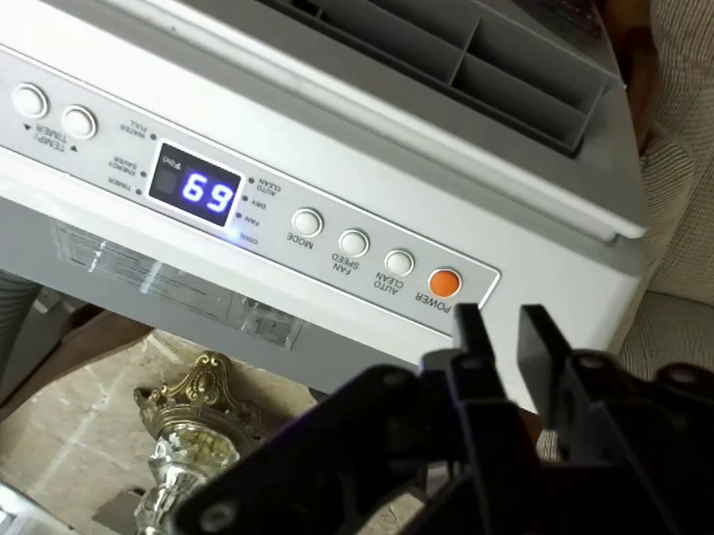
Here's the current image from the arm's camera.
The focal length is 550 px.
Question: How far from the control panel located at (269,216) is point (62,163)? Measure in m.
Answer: Looks like 0.101 m.

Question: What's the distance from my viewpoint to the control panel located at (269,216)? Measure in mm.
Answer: Approximately 277 mm.

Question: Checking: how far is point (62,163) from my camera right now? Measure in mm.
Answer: Point (62,163) sits about 276 mm away.

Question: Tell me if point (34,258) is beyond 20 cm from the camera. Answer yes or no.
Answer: yes

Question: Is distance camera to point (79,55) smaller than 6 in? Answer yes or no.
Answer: no

